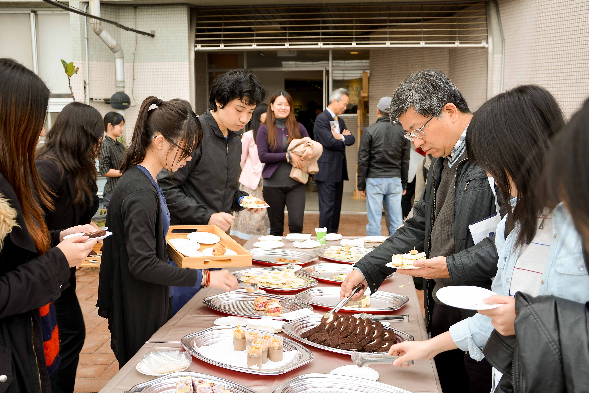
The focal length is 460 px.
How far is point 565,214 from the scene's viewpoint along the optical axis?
1.16 metres

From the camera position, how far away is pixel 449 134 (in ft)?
6.84

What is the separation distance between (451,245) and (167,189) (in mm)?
1585

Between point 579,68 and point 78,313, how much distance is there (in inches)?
268

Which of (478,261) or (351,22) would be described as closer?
(478,261)

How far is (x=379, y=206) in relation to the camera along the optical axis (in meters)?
5.86

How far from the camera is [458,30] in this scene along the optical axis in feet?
25.8

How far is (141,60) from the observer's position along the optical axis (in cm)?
807

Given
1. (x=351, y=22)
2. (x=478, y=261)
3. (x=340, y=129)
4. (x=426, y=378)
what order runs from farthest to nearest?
1. (x=351, y=22)
2. (x=340, y=129)
3. (x=478, y=261)
4. (x=426, y=378)

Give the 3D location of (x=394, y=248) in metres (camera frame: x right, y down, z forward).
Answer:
(0.52, 0.27, 2.43)

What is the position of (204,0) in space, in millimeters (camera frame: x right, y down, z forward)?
(-1492, -3241, 7668)

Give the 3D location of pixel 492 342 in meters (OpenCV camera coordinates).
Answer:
(0.52, 0.38, 1.21)

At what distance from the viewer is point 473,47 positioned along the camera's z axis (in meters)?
7.82

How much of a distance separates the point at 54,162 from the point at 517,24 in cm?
707

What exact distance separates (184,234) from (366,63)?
741cm

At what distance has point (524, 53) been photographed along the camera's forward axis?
23.1 ft

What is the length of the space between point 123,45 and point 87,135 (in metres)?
6.00

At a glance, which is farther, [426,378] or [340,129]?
[340,129]

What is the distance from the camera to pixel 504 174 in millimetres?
1356

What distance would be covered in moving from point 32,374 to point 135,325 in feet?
1.81

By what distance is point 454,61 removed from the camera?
338 inches

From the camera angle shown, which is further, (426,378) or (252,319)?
(252,319)

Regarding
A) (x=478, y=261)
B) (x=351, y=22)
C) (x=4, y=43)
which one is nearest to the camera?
(x=478, y=261)
